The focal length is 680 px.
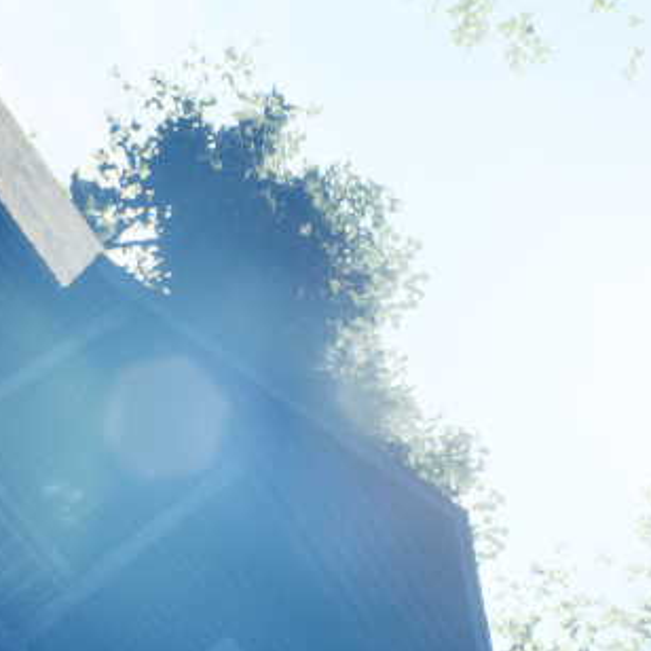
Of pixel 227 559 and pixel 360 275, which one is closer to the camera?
pixel 227 559

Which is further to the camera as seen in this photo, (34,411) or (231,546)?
(231,546)

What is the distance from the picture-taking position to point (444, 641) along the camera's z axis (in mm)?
10133

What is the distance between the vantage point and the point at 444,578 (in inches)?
401

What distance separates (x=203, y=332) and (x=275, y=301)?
36.6 meters

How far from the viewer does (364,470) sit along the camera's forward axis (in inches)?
380

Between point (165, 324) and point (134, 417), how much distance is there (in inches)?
207

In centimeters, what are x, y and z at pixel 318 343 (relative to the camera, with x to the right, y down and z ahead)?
(-69, 157, 4979)

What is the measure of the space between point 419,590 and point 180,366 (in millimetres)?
5005

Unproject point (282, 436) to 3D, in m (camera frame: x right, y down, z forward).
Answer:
(-0.61, 1.55, 9.11)

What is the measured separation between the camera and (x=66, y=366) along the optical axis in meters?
12.6

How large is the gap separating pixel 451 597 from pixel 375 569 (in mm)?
1492

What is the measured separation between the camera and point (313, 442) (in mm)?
9317

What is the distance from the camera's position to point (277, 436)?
358 inches

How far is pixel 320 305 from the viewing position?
44914mm

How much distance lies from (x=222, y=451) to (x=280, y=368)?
41.2 meters

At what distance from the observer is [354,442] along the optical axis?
901 centimetres

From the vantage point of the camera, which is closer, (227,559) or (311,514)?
(311,514)

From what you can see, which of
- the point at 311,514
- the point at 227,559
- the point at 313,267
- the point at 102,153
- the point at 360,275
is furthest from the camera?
the point at 360,275

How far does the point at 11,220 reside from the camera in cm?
1122

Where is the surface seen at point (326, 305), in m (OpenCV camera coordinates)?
(-0.07, -1.13, 47.37)

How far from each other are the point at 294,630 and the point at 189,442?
6103 millimetres

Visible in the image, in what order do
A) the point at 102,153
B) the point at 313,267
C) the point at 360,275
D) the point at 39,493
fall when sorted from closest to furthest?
the point at 39,493
the point at 102,153
the point at 313,267
the point at 360,275
